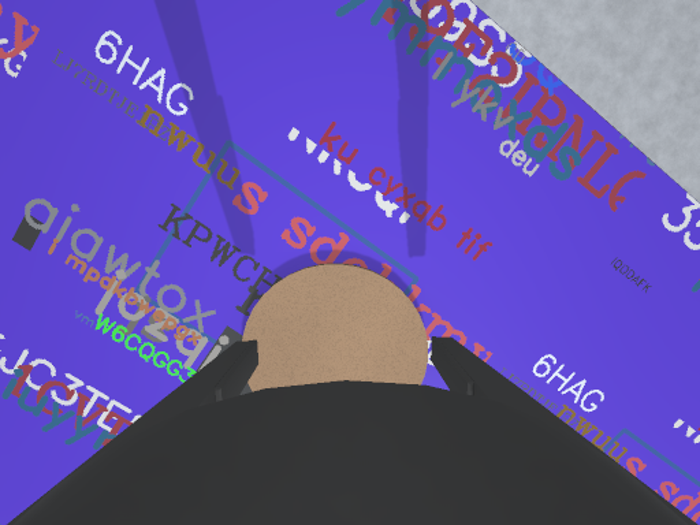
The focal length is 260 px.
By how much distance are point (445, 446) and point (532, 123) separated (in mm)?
156

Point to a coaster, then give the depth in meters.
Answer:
(337,330), 0.136 meters

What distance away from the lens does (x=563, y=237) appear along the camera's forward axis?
0.13m

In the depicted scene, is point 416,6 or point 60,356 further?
point 60,356

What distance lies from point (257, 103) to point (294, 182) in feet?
0.13

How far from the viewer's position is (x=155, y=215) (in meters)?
0.13

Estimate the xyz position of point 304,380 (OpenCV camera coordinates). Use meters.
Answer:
(-0.025, 0.064, 0.141)

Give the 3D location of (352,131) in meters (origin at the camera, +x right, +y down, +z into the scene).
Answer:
(0.001, -0.062, 0.125)

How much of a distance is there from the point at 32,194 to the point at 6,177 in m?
0.01

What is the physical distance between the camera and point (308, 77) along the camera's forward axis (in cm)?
12.1

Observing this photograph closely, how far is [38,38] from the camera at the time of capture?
0.12 metres

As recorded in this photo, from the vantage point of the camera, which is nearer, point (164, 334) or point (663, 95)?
point (164, 334)

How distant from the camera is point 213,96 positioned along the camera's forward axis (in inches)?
4.80

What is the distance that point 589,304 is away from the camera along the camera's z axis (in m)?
0.14

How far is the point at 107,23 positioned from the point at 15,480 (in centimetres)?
25.3

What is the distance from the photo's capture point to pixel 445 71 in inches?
4.77

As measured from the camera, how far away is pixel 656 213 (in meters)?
0.13
